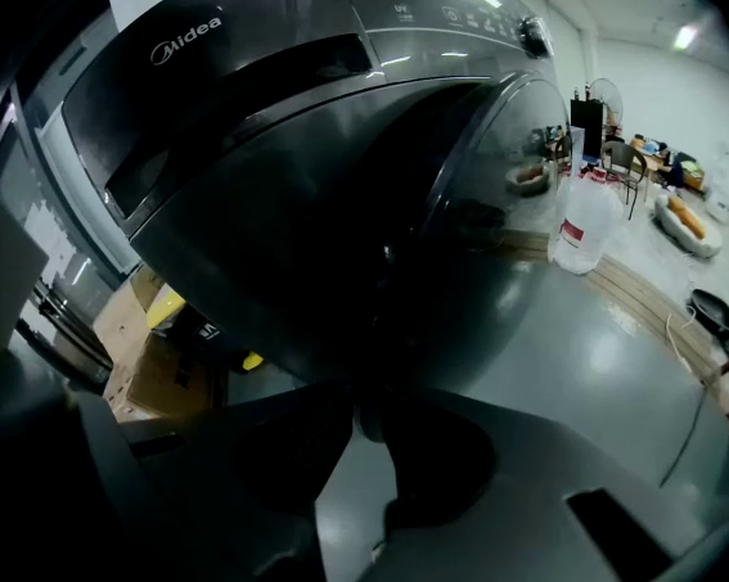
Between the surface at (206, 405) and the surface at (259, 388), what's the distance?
Approximately 10.2 inches.
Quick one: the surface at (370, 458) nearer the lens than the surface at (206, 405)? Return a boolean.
True
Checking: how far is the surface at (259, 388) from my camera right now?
Roughly 31.6 inches from the viewpoint.
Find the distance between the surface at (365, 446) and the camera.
Somewhere near 21.0 inches.
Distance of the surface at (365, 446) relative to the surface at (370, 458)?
Around 1.6 inches, point to point.
